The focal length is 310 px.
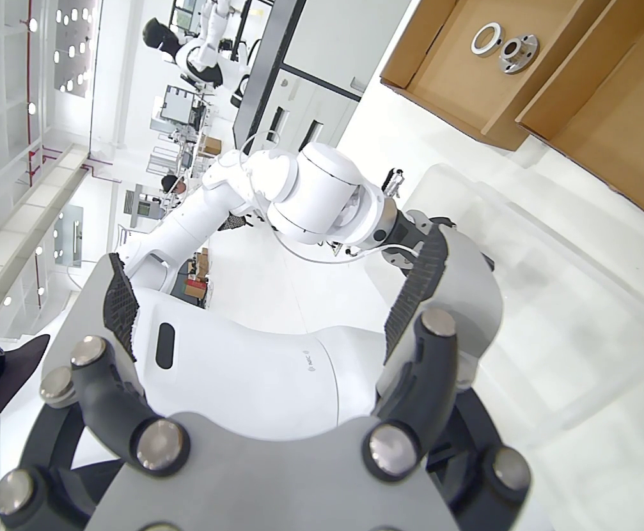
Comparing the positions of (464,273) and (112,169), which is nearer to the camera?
(464,273)

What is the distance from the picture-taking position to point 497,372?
0.415m

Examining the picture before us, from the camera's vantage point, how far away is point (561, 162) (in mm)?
381

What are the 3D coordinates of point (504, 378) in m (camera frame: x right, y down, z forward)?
(0.220, 0.139, 0.406)

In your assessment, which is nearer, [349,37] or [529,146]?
[529,146]

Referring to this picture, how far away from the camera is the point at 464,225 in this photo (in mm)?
487

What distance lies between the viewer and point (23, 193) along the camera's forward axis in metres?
3.949

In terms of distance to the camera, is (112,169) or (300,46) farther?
(112,169)

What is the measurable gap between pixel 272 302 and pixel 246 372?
2536mm

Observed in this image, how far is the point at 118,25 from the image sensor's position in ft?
11.084

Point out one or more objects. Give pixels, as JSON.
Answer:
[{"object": "clear tray", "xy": [589, 296]}]

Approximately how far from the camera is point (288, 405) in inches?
17.18

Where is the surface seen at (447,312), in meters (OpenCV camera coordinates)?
(0.031, 0.012, 0.084)

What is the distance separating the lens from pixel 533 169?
1.343ft

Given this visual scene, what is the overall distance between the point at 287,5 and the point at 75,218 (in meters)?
5.421

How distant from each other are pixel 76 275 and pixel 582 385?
6.385 metres

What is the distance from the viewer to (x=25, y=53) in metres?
3.137

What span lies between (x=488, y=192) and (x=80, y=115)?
5.687 meters
